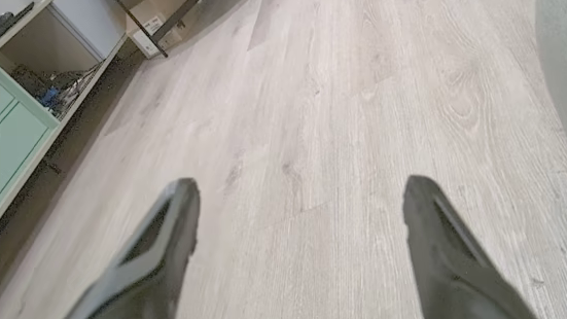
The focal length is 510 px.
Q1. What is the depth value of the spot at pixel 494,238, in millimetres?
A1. Roughly 707 millimetres from the viewpoint.

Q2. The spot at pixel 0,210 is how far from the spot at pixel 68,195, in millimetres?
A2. Roughly 272 millimetres.

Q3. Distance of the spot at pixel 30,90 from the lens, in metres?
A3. Its depth is about 2.319 metres.

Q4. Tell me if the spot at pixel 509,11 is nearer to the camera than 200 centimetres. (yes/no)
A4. Yes.

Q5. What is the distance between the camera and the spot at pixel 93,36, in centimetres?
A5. The spot at pixel 93,36 sits about 234.3 centimetres away.

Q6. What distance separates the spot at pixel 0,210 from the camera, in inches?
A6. Estimated at 65.8 inches.

